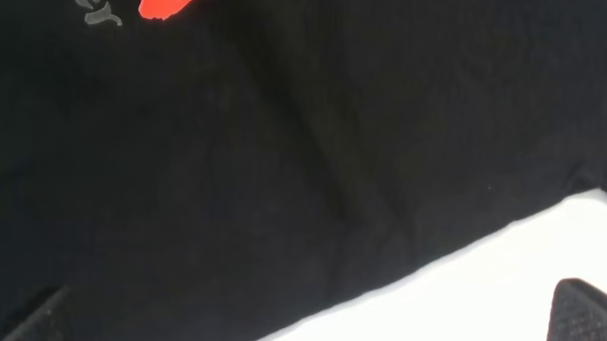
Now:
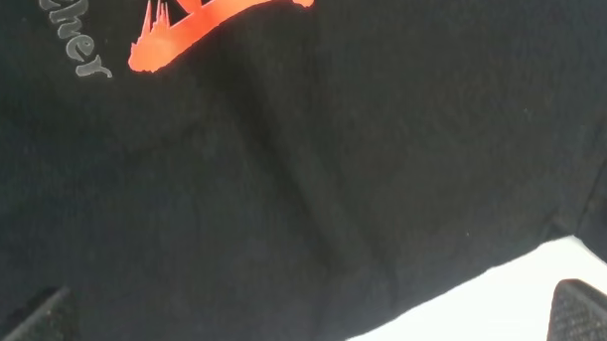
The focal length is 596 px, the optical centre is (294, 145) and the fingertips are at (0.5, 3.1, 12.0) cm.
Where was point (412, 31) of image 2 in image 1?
out of view
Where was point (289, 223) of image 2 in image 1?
[303, 177]
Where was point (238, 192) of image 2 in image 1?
[251, 145]
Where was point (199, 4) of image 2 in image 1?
out of view
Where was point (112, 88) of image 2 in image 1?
[121, 38]
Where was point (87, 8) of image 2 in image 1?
out of view
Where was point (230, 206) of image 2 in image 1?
[242, 159]
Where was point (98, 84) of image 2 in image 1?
[107, 32]
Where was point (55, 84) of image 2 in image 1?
[63, 32]
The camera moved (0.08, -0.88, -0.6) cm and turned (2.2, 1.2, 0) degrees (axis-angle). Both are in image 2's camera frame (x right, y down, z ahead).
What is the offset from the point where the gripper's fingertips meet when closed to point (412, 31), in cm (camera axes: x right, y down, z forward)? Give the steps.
Match in image 1: out of view, so can't triangulate
Depth by eye ≈ 20.3 cm
Right of the camera = (x - centre x) * depth / focal length = (412 - 294) * 20.3 / 596 = 4.0 cm
Down from the camera = (y - centre y) * depth / focal length = (31 - 145) * 20.3 / 596 = -3.9 cm
From the fingertips = (right, down, depth) - fingertips = (4.0, -3.9, 20.3) - (0.5, 3.1, 12.0) = (3.5, -7.0, 8.3) cm
Would closing now pinch that exact spot? no
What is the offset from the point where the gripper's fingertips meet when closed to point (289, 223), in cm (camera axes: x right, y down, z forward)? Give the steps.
Match in image 1: (303, 177)
Lens distortion: small
With the camera's turn undone = (303, 177) rotated by (-2.2, -1.2, 0) degrees = (291, 200)
Parallax in y = 200 - 223 = -23 px
Pixels from centre = 200 - 145 = 55 px
Depth = (focal length * move down - pixels from centre * move ahead) / parallax = (596 * (-0.88) - 55 * (-0.6)) / (-23) = (-524.48 - (-33)) / (-23) = -491.48 / (-23) = 21.4 cm
Right of the camera = (x - centre x) * depth / focal length = (289 - 294) * 21.4 / 596 = -0.2 cm
Down from the camera = (y - centre y) * depth / focal length = (223 - 145) * 21.4 / 596 = 2.8 cm
From the fingertips = (right, down, depth) - fingertips = (-0.2, 2.8, 21.4) - (0.5, 3.1, 12.0) = (-0.7, -0.3, 9.4) cm
Would closing now pinch that exact spot? no
